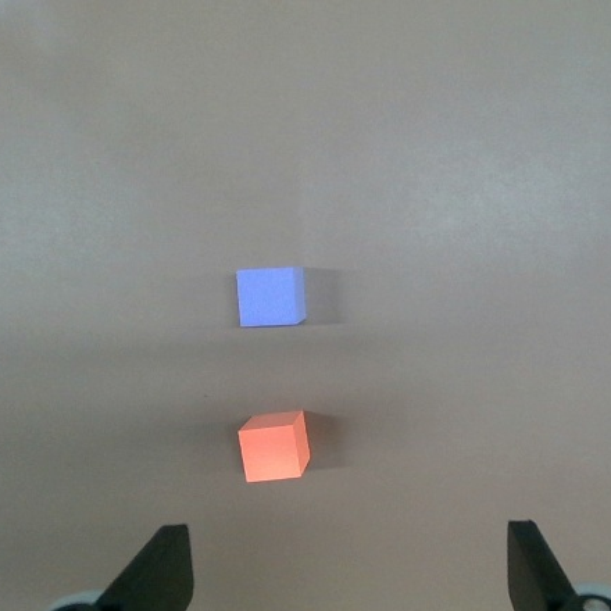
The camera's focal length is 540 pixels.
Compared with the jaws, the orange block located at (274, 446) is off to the left.
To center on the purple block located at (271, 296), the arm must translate left.
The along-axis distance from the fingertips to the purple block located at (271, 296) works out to 40 cm.
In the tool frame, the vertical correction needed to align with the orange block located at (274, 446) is 11 cm down.
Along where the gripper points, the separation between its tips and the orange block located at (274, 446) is 41 cm.
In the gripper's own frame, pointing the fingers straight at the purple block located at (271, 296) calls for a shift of 10 cm left and 5 cm up.
